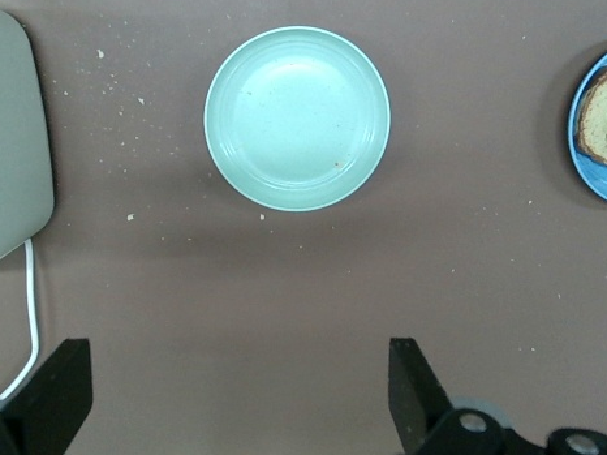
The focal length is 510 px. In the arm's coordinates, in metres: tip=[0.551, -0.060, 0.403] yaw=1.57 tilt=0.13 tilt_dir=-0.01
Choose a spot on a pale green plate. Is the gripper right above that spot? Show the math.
Pale green plate: at (296, 119)
Spot straight below the gripper: (264, 134)
Gap right in the image ~ 0.035 m
Gap up in the image ~ 0.016 m
Image right, in the arm's axes = (cos(yaw), sin(yaw)) = (cos(1.57), sin(1.57)) = (0.001, 1.000)
Image up, in the arm's axes = (-sin(yaw), cos(yaw)) = (-1.000, 0.001)
Move = gap right * image right + gap up * image up = 0.035 * (0.001, 1.000) + 0.016 * (-1.000, 0.001) = (-0.016, 0.035) m
Goal = tip + move = (0.551, -0.060) + (-0.016, 0.035) = (0.535, -0.025) m
Length of the move = sqrt((-0.016)**2 + 0.035**2) = 0.038 m
Lined up (within 0.02 m)? 0.038 >= 0.02, so no
